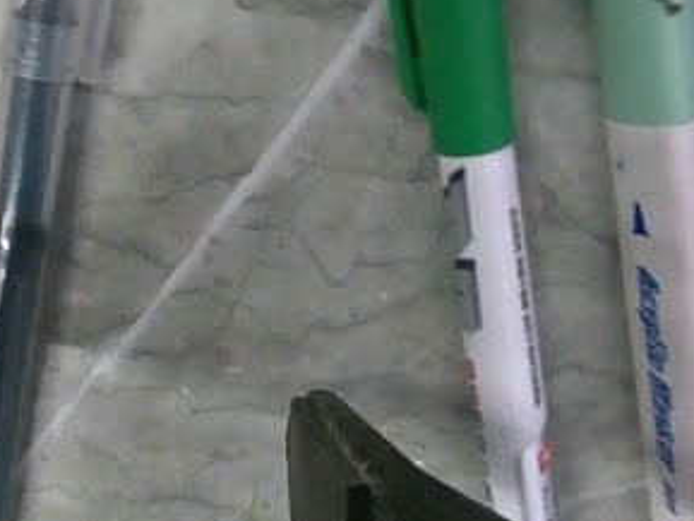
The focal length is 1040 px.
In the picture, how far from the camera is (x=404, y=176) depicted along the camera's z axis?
6.04 inches

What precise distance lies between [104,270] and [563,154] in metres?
0.069

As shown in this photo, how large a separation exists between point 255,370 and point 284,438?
0.013 metres

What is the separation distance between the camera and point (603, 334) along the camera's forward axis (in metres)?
0.163

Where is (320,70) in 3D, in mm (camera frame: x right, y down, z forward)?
(-4, -26, 147)

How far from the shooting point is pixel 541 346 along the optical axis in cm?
16.4

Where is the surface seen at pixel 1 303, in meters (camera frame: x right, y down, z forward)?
(-0.052, 0.007, 0.152)

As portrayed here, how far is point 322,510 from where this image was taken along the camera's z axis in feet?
0.364

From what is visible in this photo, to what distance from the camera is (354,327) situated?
0.162 metres

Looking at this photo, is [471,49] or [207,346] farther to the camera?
[207,346]

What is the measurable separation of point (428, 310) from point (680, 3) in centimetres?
5.5

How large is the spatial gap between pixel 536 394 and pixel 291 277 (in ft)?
0.129

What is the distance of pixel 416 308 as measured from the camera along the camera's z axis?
16.1 centimetres

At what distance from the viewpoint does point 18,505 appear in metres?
0.172

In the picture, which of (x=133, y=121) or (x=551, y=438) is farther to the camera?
(x=551, y=438)

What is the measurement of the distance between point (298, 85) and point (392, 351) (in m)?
0.044

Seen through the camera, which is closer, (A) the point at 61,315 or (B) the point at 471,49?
(B) the point at 471,49

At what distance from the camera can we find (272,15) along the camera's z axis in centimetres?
14.4

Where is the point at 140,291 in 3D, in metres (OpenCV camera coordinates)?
(-0.032, 0.005, 0.158)

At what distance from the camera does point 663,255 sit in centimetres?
14.8

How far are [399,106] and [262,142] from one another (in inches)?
0.78
